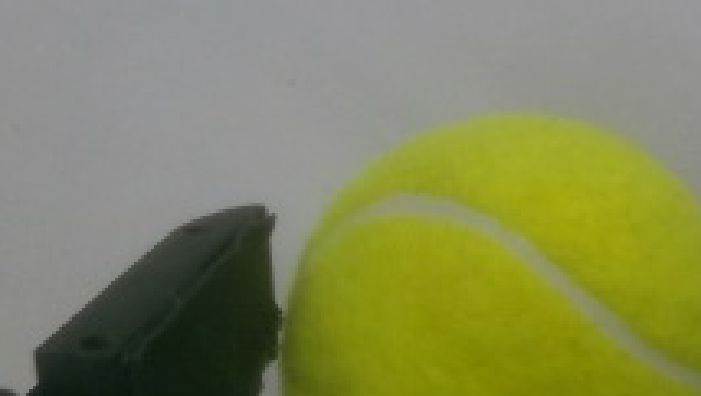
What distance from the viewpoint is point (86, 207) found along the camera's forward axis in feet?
0.574

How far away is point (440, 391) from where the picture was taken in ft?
0.261

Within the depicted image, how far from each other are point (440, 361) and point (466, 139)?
0.030 metres

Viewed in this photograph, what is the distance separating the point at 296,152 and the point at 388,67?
0.110 feet

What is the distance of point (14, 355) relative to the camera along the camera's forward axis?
158 millimetres

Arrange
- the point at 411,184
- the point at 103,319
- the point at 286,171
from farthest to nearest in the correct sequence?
the point at 286,171, the point at 411,184, the point at 103,319

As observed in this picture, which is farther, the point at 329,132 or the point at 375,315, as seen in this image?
the point at 329,132

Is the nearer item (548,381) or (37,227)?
(548,381)

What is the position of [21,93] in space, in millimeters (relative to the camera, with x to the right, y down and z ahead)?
(-81, -26, 196)

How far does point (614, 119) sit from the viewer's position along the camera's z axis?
0.551ft

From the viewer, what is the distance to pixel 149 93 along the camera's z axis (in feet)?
0.626

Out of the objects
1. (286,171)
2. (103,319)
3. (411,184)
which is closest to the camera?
(103,319)

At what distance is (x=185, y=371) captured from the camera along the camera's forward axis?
0.073m

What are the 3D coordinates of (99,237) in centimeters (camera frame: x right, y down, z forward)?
(-5.4, 0.9, 17.0)

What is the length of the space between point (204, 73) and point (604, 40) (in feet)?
0.344

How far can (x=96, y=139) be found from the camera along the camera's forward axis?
0.606 feet

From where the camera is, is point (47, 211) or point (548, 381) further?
point (47, 211)

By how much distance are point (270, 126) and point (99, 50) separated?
0.054m

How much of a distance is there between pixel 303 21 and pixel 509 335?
13.9 centimetres

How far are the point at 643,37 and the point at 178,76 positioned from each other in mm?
122

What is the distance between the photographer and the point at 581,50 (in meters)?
0.181

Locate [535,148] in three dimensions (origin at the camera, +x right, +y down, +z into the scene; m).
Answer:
(0.024, -0.006, 0.088)

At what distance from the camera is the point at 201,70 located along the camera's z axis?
0.632 ft
